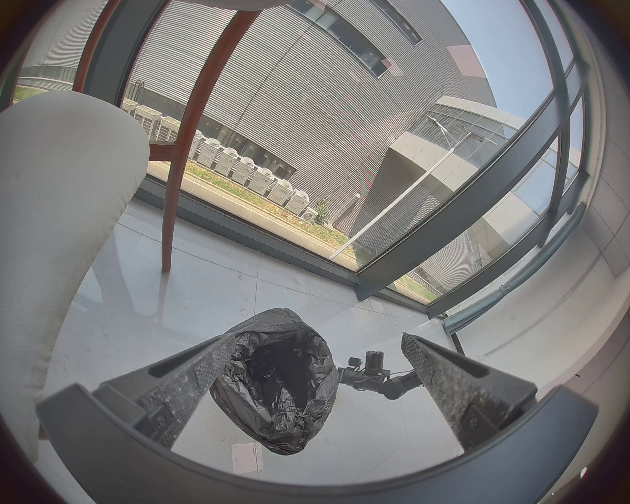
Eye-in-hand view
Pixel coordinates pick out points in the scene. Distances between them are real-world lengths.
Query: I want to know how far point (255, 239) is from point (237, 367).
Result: Roughly 53.6 centimetres.
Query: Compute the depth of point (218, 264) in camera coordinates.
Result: The depth is 57.1 centimetres.
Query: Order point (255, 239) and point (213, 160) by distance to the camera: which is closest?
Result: Should be point (213, 160).
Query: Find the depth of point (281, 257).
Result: Close to 77.9 centimetres.
